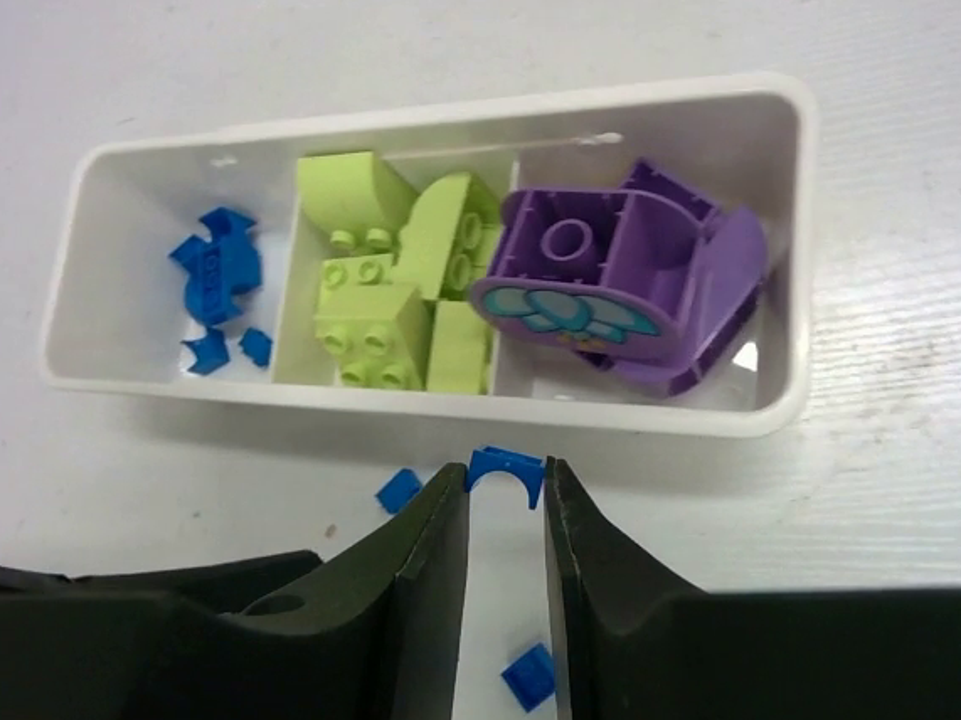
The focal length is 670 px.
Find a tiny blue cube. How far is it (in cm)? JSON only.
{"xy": [532, 680], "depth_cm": 22.4}
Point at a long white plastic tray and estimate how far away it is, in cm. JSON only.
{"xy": [734, 137], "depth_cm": 19.2}
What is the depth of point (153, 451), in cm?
30.3
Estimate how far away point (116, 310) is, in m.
0.275
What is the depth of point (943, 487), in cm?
20.0
